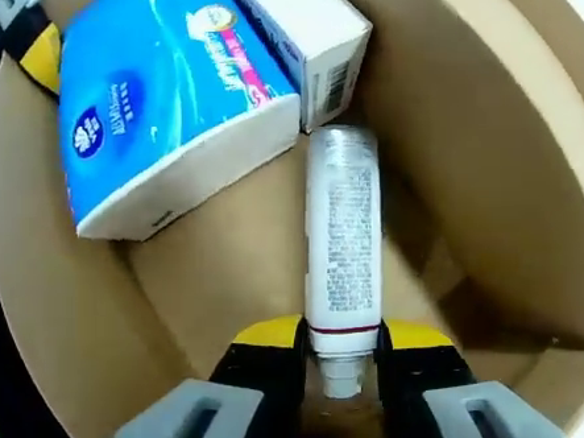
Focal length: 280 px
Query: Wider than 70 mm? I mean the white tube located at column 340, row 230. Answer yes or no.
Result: No.
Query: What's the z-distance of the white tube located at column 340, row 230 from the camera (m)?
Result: 0.101 m.
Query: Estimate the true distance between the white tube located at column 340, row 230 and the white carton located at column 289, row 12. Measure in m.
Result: 0.080 m.
